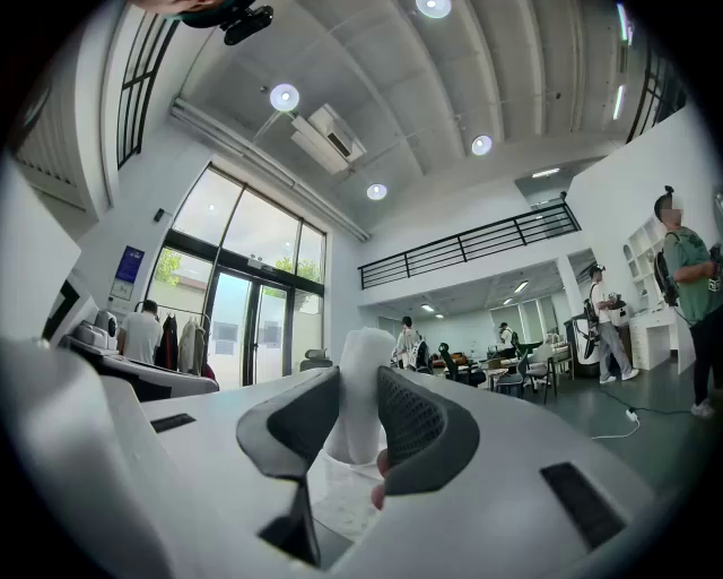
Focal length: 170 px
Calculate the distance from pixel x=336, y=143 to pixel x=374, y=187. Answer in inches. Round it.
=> ~65 in
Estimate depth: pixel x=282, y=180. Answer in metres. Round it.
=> ~3.34 m
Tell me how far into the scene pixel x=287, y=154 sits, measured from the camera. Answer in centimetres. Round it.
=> ~358 cm
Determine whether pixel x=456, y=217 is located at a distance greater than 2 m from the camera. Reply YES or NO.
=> YES
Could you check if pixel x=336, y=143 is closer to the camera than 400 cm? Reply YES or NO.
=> YES
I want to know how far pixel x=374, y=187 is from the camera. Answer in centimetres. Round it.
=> ~410 cm
